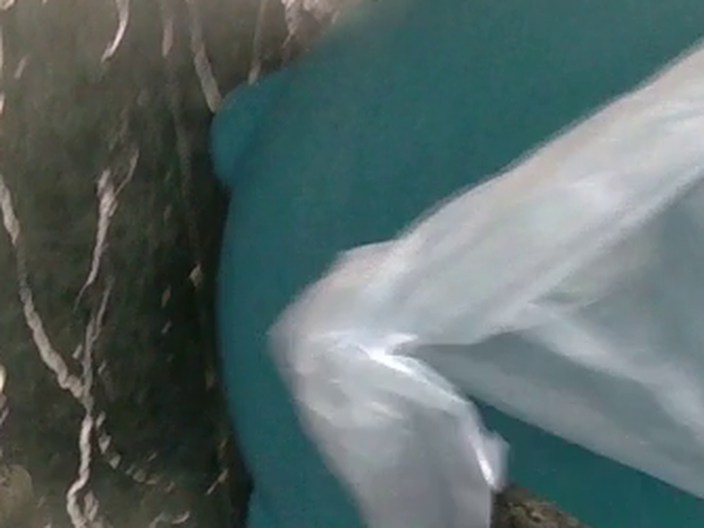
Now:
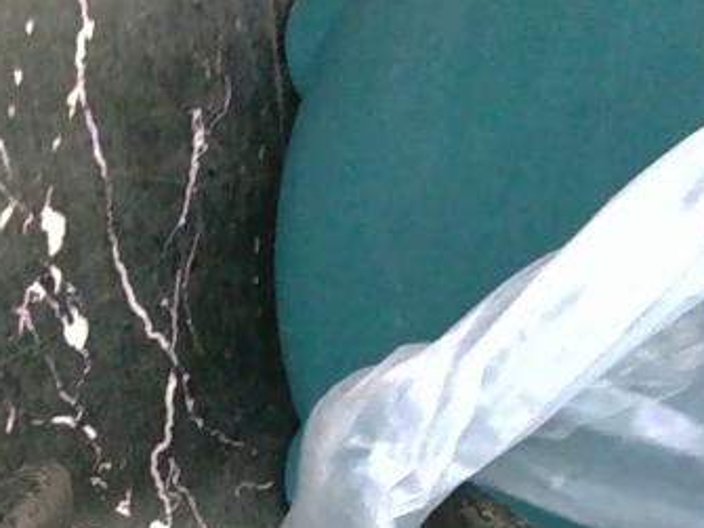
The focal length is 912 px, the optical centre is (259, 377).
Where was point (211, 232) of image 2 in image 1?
[120, 287]
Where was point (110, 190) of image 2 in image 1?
[21, 253]
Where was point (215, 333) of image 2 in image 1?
[126, 379]
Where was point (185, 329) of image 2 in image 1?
[97, 376]
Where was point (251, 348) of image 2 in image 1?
[162, 392]
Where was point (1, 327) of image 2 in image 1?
out of view
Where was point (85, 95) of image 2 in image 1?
out of view
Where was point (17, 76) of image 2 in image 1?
out of view
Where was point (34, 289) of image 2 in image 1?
out of view
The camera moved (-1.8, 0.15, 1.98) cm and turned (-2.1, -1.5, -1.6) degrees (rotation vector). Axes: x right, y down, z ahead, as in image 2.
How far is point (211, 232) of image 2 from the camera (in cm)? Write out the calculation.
Same point in image 1: (120, 287)
Lens distortion: small
With the camera's turn undone = (120, 287) rotated by (2.1, 1.5, 1.6) degrees = (147, 250)
Shift in x = 147 - 211 = -64 px
Pixels from centre = 147 - 259 = -112 px
Depth = (focal length * move right - pixels from centre * move ahead) / shift = (912 * (-1.8) - (-112) * 1.98) / (-64) = (-1641.6 - (-221.76)) / (-64) = -1419.84 / (-64) = 22.2 cm
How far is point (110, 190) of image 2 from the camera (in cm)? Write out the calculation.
Same point in image 1: (21, 253)
Lens distortion: small
With the camera's turn undone = (21, 253) rotated by (2.1, 1.5, 1.6) degrees = (49, 213)
Shift in x = 49 - 110 = -61 px
Pixels from centre = 49 - 259 = -210 px
Depth = (focal length * move right - pixels from centre * move ahead) / shift = (912 * (-1.8) - (-210) * 1.98) / (-61) = (-1641.6 - (-415.8)) / (-61) = -1225.8 / (-61) = 20.1 cm
